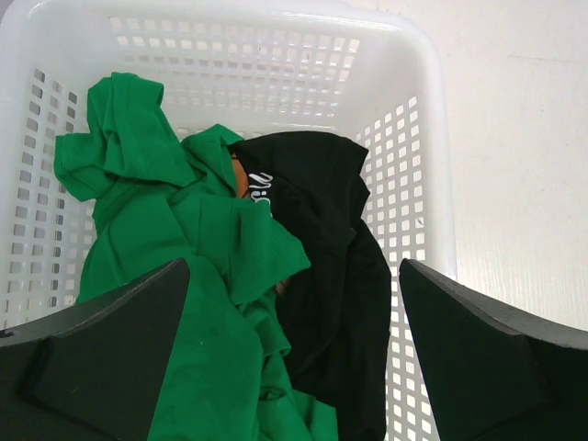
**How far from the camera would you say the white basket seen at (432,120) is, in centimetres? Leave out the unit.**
22.6

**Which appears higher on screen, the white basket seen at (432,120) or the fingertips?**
the white basket seen at (432,120)

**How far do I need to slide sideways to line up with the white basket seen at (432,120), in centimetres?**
8.8 to the right

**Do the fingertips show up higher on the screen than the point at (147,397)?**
yes

